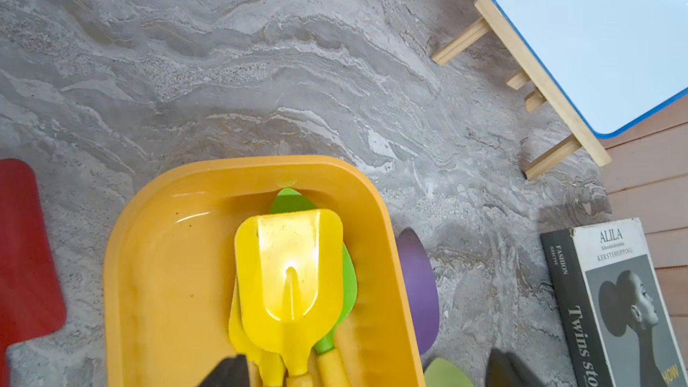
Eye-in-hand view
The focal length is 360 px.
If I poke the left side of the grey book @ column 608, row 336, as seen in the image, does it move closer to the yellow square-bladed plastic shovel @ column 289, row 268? no
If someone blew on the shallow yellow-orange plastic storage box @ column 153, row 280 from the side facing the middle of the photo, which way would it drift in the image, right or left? left
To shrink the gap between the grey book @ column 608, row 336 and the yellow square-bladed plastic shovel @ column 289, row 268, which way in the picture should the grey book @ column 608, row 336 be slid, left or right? left
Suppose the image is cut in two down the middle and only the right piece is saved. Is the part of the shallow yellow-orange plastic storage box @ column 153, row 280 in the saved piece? no
